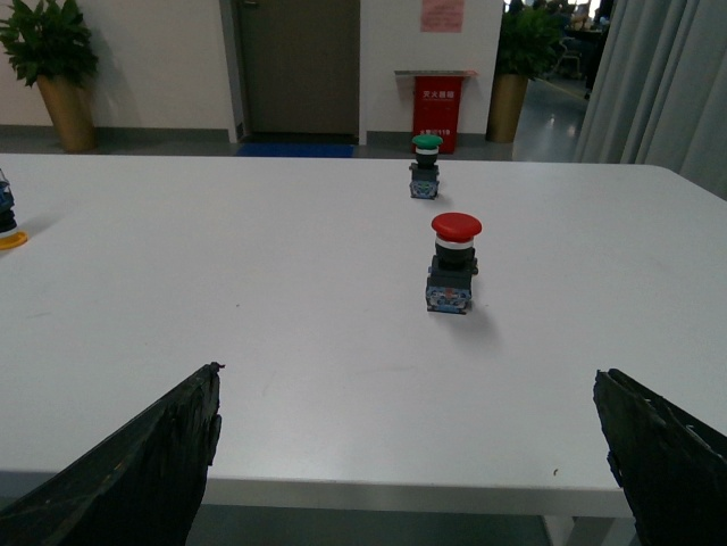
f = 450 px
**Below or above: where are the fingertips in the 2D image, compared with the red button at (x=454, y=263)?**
The fingertips appear below the red button at (x=454, y=263) in the 2D image.

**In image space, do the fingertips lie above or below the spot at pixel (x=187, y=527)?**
The fingertips appear above the spot at pixel (x=187, y=527) in the photo.

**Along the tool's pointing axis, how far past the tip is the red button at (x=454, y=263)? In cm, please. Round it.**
The red button at (x=454, y=263) is 23 cm ahead.

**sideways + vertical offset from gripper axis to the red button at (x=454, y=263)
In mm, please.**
In the end effector's frame, pointing the fingers straight at the red button at (x=454, y=263) calls for a shift of 61 mm right and 93 mm down.

